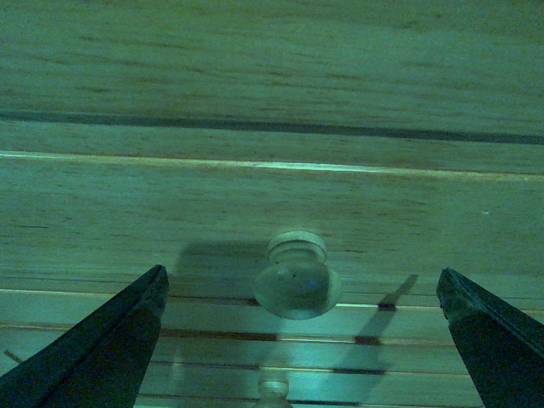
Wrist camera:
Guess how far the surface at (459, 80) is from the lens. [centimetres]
around 7 cm
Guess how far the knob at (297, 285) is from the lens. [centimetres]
around 9 cm
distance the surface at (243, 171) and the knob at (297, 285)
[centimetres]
around 3 cm
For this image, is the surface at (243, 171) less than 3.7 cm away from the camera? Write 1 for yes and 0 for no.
0
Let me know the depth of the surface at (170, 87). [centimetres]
around 7 cm
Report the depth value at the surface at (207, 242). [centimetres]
around 10 cm
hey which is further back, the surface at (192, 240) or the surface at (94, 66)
the surface at (192, 240)
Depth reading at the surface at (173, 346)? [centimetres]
around 16 cm
